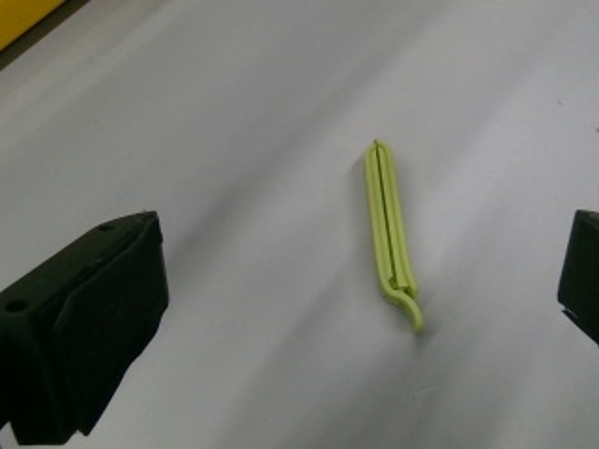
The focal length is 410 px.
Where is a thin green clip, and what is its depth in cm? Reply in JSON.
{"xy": [399, 285], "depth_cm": 12.8}
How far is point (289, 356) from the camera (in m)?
0.134
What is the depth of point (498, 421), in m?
0.124
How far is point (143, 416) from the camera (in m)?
0.130
